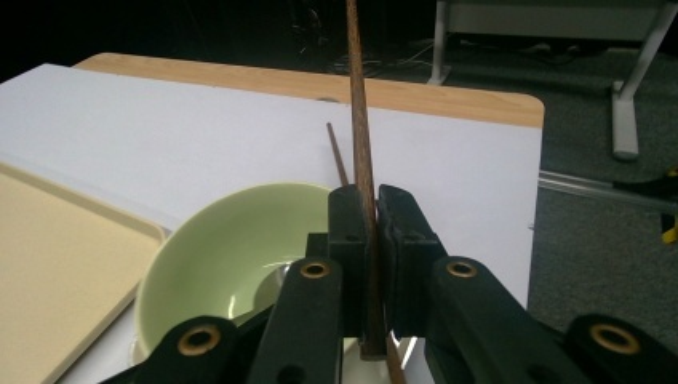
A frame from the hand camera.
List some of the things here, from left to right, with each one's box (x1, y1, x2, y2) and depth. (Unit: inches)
- beige tray: [0, 163, 165, 382]; 10.9 in
- light green bowl: [134, 182, 329, 358]; 8.3 in

